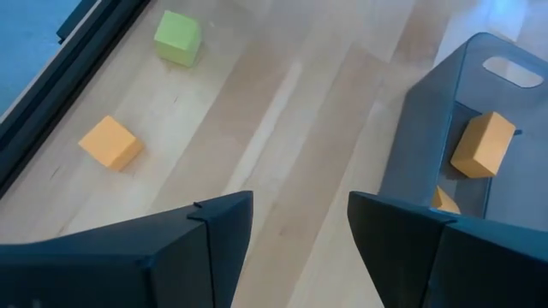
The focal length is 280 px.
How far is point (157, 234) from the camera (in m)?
0.051
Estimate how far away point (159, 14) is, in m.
0.270
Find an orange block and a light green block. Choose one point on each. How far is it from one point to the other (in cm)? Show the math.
Orange block: at (109, 142), depth ≈ 21.3 cm
Light green block: at (177, 37), depth ≈ 23.9 cm
Difference across the image ≈ 10.3 cm
Depth difference = 23.9 − 21.3 = 2.6 cm
Distance = √(difference across the image² + depth difference²) = √(10.3² + 2.6²) = 10.6 cm
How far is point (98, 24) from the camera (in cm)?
24.4
